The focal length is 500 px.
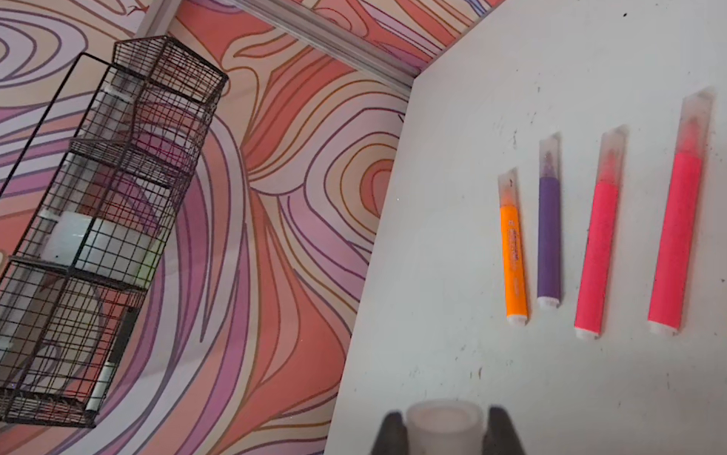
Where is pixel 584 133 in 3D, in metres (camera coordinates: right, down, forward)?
(0.176, -0.069, 0.368)

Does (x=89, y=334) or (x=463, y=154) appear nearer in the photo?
(x=463, y=154)

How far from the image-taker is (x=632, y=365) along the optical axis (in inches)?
10.96

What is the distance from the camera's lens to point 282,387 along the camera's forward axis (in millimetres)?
723

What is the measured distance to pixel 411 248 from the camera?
1.984 ft

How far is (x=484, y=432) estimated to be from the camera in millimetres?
89

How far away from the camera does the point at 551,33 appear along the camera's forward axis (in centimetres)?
45.4

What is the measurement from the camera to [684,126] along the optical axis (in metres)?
0.271

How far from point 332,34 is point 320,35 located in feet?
0.063

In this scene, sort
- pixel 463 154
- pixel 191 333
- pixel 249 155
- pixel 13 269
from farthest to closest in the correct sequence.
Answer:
pixel 249 155, pixel 191 333, pixel 13 269, pixel 463 154

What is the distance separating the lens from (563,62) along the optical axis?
0.422 m

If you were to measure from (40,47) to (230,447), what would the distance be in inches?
20.71

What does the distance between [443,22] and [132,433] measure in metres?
0.632

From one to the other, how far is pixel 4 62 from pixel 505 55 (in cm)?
60.0

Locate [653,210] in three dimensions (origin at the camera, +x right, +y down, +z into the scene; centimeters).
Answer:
(18.2, -0.9, 29.0)

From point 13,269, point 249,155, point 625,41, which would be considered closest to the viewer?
point 625,41

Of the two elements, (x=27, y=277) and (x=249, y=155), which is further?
(x=249, y=155)

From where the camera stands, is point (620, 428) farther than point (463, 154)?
No

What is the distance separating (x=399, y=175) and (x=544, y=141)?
1.073 feet

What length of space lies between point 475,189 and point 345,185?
31.9 cm

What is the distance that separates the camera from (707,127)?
26.6cm

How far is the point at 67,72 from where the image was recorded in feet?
2.104

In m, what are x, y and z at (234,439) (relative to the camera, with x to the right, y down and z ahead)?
(-0.152, 0.241, 0.697)
